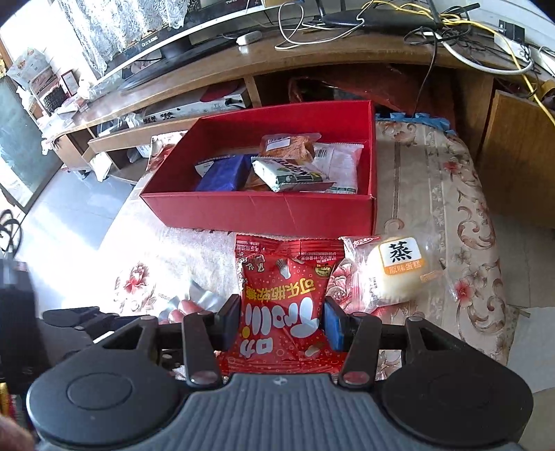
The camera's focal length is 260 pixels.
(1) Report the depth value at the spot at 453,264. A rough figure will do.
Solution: The depth at the spot at 453,264 is 0.22m.
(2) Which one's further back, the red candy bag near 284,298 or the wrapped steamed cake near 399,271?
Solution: Ranking the red candy bag near 284,298 and the wrapped steamed cake near 399,271 by depth, the farther comes out as the wrapped steamed cake.
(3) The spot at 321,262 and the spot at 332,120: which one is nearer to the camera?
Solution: Looking at the spot at 321,262 and the spot at 332,120, what sits nearer the lens is the spot at 321,262.
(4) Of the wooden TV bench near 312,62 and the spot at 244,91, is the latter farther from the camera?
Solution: Yes
